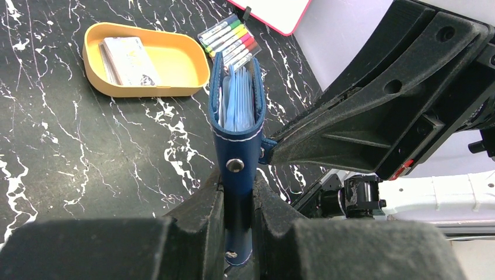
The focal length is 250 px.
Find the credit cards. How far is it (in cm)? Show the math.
Pixel: (129, 60)
Edge pixels: (103, 62), (150, 61)
Size in the image = √((150 − 103)² + (62 − 61)²) = 47 px
True size ≈ 6.7 cm
Distance = focal length × true size ÷ size in the image = 250 × 6.7 ÷ 47 = 35.6 cm
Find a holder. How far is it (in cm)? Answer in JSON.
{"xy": [236, 134], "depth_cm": 8.8}
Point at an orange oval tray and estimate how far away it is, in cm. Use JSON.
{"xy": [146, 90], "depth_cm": 37.4}
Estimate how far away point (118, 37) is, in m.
0.38
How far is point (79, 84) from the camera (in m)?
0.35
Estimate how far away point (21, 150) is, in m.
0.29
